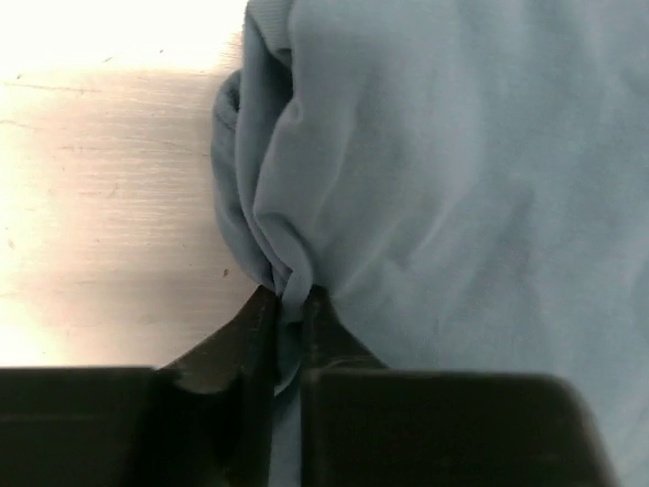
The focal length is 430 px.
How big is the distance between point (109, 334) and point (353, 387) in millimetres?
128

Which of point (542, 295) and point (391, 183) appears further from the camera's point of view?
point (542, 295)

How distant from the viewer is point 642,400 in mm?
166

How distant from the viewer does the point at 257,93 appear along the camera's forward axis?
10.5cm

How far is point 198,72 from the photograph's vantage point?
0.373 feet

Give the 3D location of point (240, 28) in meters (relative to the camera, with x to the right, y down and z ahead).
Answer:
(-0.022, -0.056, 0.112)

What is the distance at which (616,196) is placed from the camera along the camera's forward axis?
13.4 centimetres

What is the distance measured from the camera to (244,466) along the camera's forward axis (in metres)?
0.07

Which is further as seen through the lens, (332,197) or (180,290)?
(180,290)

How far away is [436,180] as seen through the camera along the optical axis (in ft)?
0.39

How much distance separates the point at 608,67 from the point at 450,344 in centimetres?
9.2

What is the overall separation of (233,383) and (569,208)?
0.12 m

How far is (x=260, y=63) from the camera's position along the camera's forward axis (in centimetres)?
10.3

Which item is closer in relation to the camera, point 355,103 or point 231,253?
point 355,103

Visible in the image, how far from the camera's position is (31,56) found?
10.5 centimetres

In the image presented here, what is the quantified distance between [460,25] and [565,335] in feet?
0.35

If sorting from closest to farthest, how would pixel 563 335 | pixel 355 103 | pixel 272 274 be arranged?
pixel 355 103 → pixel 272 274 → pixel 563 335

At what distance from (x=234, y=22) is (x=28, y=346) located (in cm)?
11.7

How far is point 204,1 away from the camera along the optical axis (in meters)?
0.11

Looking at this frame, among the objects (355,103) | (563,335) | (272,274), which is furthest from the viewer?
(563,335)

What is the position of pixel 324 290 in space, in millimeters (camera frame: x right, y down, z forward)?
(0, 14, 133)

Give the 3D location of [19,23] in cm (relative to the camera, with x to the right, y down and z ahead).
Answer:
(-7.4, -5.3, 10.2)

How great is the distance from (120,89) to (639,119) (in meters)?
0.15
